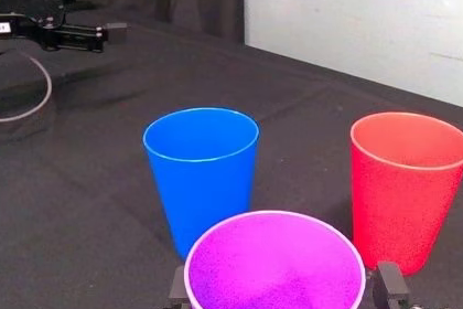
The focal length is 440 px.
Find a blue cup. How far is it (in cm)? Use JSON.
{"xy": [200, 164], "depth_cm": 21.6}
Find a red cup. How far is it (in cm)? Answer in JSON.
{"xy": [410, 189], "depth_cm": 21.6}
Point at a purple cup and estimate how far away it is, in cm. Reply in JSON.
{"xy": [276, 297], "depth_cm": 19.1}
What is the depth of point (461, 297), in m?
0.244
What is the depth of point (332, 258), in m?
0.175
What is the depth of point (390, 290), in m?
0.161
